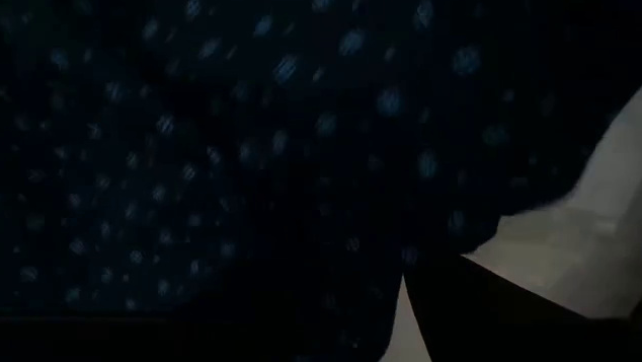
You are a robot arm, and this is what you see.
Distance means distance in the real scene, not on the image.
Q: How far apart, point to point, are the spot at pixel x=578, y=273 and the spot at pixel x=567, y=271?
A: 0.4 cm.
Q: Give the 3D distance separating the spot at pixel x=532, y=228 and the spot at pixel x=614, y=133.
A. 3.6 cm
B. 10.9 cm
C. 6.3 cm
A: A
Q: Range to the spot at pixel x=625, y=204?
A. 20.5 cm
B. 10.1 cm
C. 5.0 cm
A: B
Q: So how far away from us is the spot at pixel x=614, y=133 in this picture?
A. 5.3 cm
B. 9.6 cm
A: B
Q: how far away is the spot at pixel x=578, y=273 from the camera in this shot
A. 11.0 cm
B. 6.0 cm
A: A
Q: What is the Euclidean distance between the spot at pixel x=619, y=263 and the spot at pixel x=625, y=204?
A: 2.1 cm.
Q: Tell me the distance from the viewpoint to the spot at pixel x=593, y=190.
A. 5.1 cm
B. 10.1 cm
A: B
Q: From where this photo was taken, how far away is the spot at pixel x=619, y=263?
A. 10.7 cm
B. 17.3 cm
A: A
